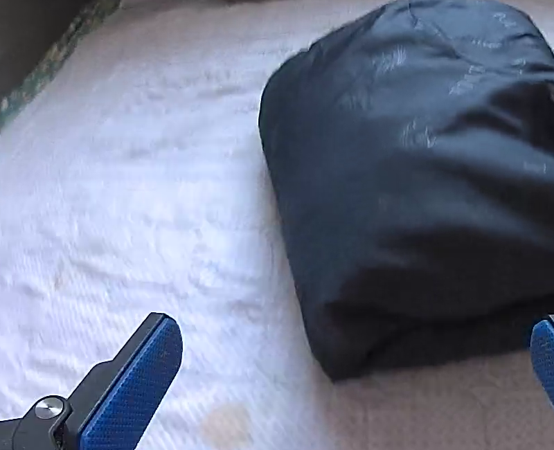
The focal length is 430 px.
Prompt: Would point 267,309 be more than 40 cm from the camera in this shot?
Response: No

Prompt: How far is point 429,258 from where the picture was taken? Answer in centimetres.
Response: 18.9 cm

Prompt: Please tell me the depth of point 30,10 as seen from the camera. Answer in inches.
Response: 30.6 in

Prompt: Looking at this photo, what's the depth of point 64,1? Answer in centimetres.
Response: 88.5 cm

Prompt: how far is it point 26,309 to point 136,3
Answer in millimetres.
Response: 858 mm

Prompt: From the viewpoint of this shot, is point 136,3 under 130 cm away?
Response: Yes

